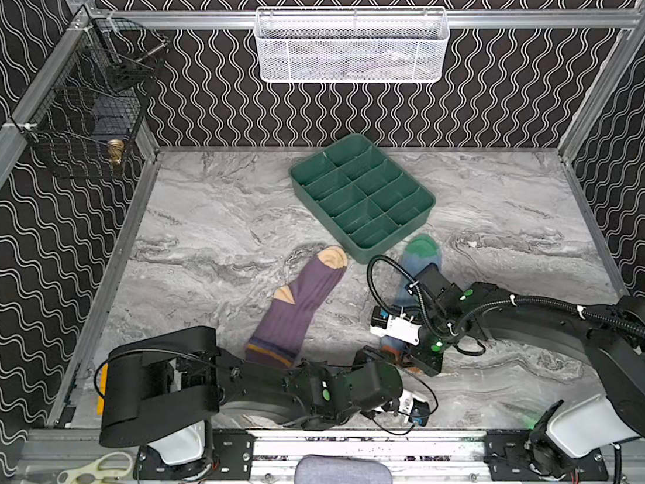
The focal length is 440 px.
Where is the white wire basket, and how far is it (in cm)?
(411, 48), 87.4 cm
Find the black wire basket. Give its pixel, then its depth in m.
(86, 111), 0.957 m
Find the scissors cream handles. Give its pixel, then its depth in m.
(98, 479), 0.732 m
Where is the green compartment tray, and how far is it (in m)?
(358, 191), 1.054 m
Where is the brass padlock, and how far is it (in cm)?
(116, 147), 83.2 cm
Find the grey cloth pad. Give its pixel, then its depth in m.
(340, 480), 0.710 m
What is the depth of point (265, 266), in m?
1.004
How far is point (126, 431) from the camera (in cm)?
42.9
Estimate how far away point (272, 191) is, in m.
1.140
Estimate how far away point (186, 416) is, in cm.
42.9
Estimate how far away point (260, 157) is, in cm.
121.9
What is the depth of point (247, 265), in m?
1.001
